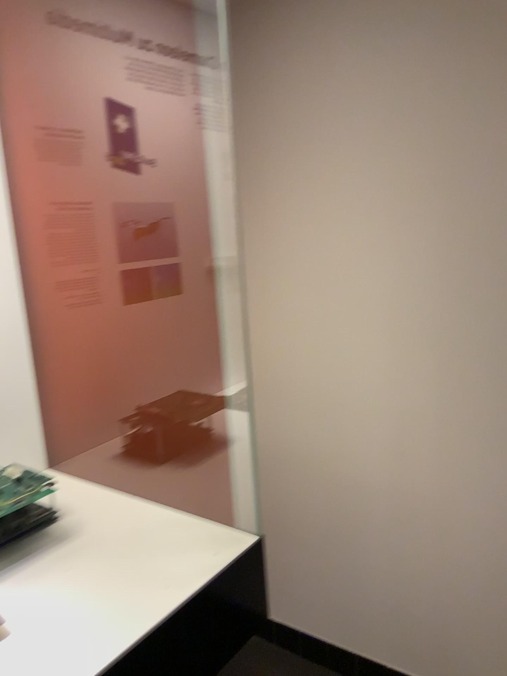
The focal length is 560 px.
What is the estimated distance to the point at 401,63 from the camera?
1319 millimetres

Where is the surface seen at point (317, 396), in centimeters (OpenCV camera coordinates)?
(19, 19, 164)

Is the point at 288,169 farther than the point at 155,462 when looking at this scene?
Yes

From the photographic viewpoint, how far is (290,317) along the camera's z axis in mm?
1637

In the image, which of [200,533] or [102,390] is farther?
[102,390]

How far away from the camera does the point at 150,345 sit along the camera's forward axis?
5.17 ft

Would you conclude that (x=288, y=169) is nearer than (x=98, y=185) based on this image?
No

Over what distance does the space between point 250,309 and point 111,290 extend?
1.45 feet

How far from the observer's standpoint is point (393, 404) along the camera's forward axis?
1499mm

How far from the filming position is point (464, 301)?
134cm

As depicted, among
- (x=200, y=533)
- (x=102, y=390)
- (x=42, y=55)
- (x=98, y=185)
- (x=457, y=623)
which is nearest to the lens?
(x=200, y=533)

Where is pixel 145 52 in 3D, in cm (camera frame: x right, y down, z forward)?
(-27, -70, 141)

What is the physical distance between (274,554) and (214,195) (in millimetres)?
1216

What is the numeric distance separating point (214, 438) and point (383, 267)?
0.61 metres

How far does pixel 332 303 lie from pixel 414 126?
1.62 ft

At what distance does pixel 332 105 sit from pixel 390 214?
0.32 metres

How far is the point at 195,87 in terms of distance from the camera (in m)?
1.57

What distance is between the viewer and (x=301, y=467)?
1720mm

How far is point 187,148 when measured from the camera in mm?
1621

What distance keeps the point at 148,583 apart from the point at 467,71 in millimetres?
1207

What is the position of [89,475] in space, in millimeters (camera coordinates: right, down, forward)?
(-375, 334, 1290)

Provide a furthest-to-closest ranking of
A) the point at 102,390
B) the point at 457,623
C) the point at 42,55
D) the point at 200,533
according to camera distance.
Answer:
the point at 457,623, the point at 102,390, the point at 42,55, the point at 200,533

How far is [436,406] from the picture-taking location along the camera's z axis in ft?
4.69
